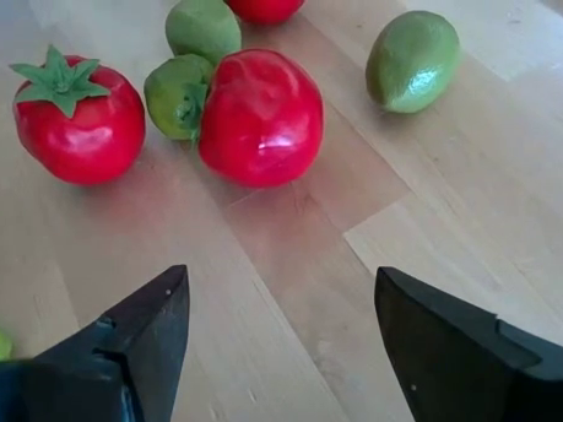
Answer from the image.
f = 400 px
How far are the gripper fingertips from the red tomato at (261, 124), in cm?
9.8 cm.
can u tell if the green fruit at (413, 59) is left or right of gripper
Right.
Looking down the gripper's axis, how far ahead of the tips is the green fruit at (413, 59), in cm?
13.4 cm.
